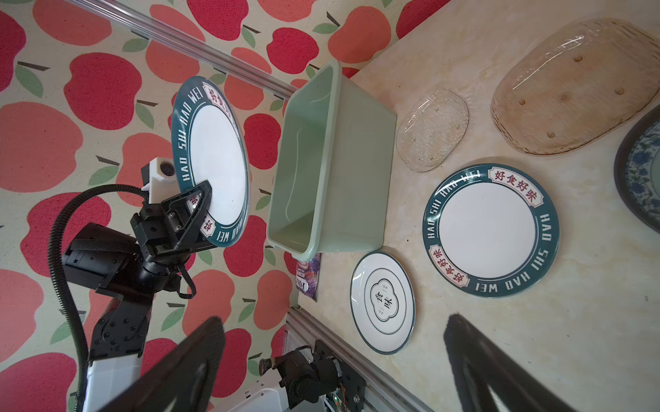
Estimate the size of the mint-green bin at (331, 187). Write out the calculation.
Real span ≈ 30.6 cm
Opposite edges: (323, 252), (342, 75)
Span in the image = √((342 - 323)² + (252 - 75)²) = 178 px
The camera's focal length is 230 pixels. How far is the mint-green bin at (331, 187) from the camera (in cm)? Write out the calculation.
Distance from the camera = focal length · real span / span in the image = 230 · 30.6 / 178 = 39.5 cm
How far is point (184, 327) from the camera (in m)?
0.655
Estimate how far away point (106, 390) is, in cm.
30.3
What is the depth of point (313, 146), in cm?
64.7
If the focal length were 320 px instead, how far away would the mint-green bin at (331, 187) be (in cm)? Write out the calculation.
Distance from the camera = focal length · real span / span in the image = 320 · 30.6 / 178 = 55.0 cm
